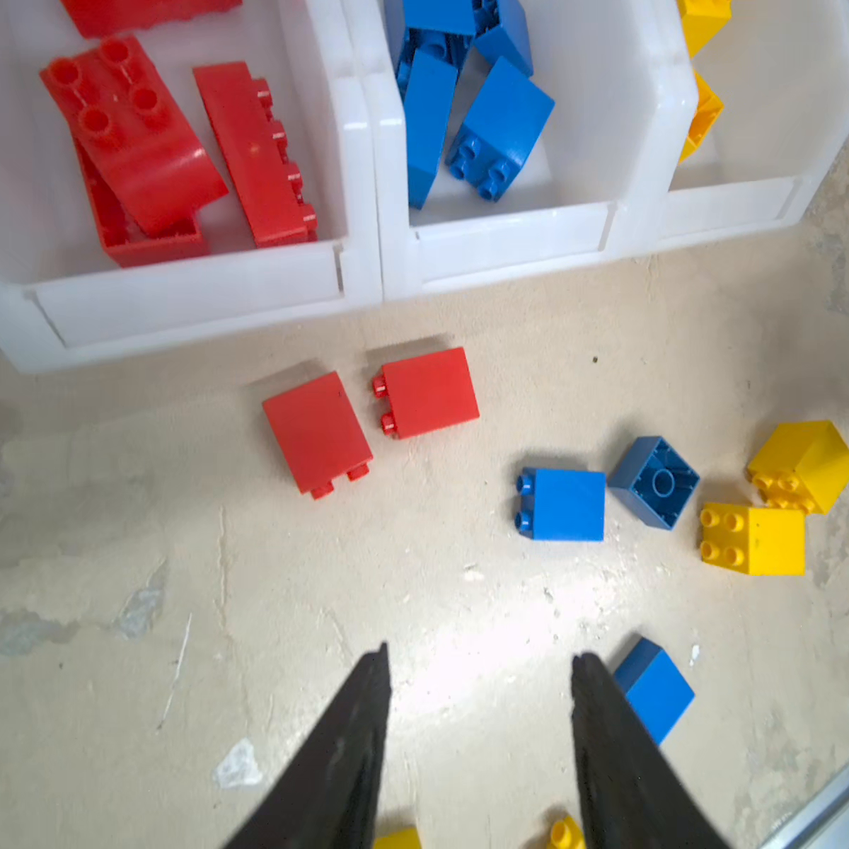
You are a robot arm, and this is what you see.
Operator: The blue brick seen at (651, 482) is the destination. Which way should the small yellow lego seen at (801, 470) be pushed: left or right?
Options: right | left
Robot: left
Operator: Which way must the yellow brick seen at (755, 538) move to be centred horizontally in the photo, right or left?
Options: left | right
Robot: left
